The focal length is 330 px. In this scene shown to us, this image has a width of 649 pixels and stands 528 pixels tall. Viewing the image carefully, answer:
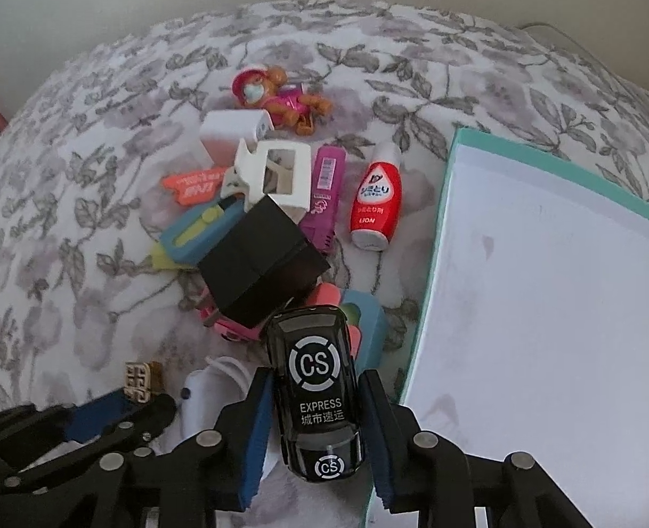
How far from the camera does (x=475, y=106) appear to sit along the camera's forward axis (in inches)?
9.22

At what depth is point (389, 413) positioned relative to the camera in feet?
0.286

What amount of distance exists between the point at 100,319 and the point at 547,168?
32.5 centimetres

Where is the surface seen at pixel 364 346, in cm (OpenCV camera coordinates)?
(1.9, 3.8, 14.9)

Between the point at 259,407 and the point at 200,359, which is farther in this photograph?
the point at 200,359

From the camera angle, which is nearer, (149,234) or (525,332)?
(525,332)

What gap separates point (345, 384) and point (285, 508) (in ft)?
0.297

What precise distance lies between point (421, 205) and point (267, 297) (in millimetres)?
114

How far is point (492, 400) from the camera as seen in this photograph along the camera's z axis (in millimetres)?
143

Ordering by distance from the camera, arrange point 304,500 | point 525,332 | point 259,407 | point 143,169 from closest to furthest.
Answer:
1. point 259,407
2. point 304,500
3. point 525,332
4. point 143,169

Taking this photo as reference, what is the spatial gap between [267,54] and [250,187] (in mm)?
218

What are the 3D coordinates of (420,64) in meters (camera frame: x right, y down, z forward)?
(0.092, -0.192, 0.262)

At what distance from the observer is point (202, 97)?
27.5 cm

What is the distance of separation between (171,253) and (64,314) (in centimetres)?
12.1

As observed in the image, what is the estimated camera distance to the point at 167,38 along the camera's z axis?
1.272ft

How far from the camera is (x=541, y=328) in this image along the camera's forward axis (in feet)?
0.506

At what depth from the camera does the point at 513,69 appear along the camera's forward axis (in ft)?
0.847

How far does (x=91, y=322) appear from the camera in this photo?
19.1 cm

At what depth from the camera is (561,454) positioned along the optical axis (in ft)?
0.400

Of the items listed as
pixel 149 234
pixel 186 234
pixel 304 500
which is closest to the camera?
pixel 304 500

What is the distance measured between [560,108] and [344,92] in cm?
21.1

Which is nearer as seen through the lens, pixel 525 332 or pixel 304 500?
pixel 304 500

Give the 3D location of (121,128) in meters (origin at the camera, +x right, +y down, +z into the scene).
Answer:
(-0.215, -0.151, 0.282)
